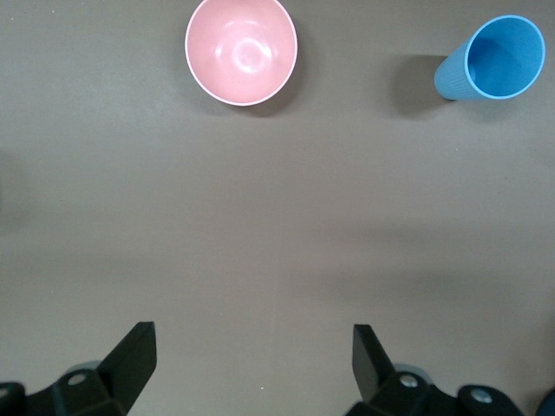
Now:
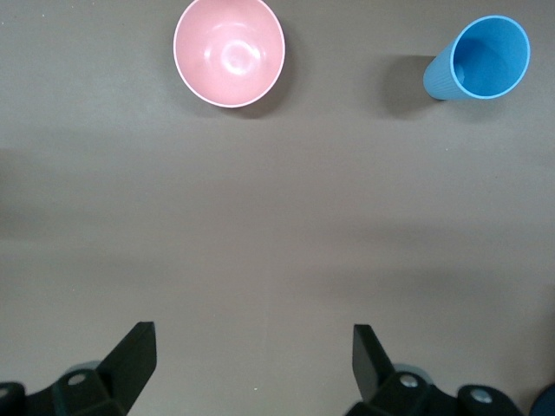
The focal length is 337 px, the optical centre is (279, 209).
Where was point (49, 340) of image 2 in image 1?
[56, 337]
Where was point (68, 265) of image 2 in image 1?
[76, 263]
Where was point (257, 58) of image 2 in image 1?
[268, 56]
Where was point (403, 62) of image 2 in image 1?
[414, 62]
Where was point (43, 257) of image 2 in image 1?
[50, 255]
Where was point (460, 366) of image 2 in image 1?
[467, 366]
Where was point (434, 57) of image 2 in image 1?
[446, 57]
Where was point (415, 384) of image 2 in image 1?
on the gripper
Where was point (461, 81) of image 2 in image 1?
[474, 80]
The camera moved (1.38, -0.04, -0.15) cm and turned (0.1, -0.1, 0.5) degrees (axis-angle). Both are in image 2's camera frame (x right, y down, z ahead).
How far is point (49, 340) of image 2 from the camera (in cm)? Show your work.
Match in image 1: (56, 337)
Lens distortion: small
Corrected for the turn = (56, 337) rotated by (-0.1, 0.1, -0.5) degrees = (58, 339)
Disparity in x = 58 - 49 = 9 px, too small to triangulate
Estimated depth ≈ 53.9 cm
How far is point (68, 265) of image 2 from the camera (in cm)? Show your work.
Match in image 1: (76, 263)
Lens distortion: small
Corrected for the turn = (76, 263) rotated by (-0.1, 0.1, -0.5) degrees = (77, 265)
Disparity in x = 77 - 68 = 9 px, too small to triangulate
Estimated depth ≈ 51.5 cm
